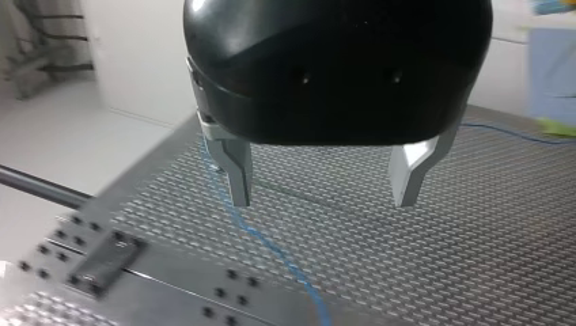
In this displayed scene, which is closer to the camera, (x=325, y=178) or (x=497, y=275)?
(x=497, y=275)

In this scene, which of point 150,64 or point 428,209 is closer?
point 428,209

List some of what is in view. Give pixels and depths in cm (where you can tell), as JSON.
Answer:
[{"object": "blue cable", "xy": [276, 253]}, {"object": "perforated table", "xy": [477, 272], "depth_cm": 58.1}]

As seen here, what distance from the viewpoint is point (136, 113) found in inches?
79.22

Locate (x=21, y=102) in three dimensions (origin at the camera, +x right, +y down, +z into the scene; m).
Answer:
(-1.349, -0.364, 2.055)

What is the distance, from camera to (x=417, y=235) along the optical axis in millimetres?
626

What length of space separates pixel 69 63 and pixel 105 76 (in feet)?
1.422

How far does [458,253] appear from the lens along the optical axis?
606 millimetres

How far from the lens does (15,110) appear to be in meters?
1.995

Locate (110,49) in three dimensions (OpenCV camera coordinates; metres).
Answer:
(-0.807, -0.560, 1.839)

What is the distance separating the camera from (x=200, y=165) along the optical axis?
71.2 cm

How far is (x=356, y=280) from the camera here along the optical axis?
1.805 feet

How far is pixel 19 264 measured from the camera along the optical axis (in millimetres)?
520

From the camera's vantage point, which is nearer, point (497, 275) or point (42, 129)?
point (497, 275)

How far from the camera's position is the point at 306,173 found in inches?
28.38

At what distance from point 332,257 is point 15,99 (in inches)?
83.79

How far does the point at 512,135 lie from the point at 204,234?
691 millimetres

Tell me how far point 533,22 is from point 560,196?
0.856 m
